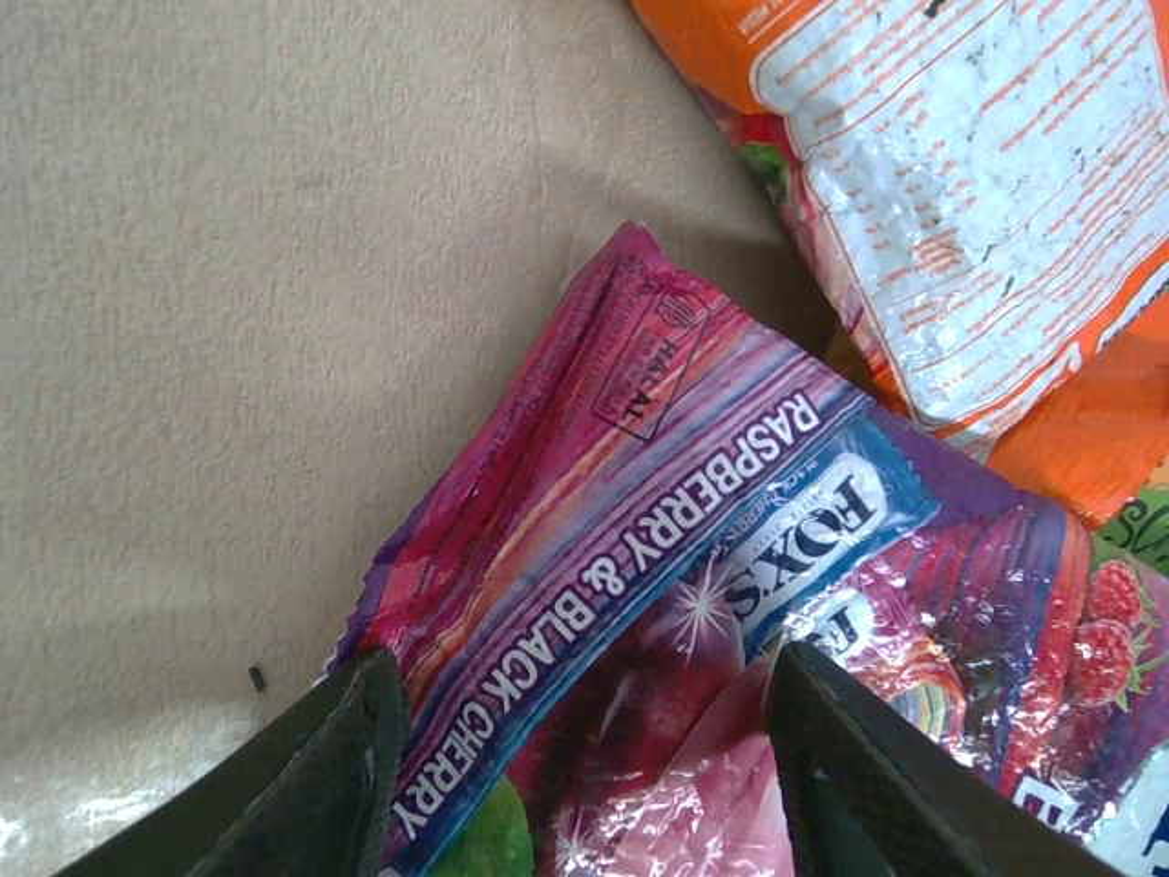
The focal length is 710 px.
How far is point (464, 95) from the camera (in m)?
0.10
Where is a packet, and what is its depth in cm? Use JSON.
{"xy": [680, 501], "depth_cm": 8.7}
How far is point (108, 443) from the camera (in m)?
0.09
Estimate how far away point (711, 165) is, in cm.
11.6
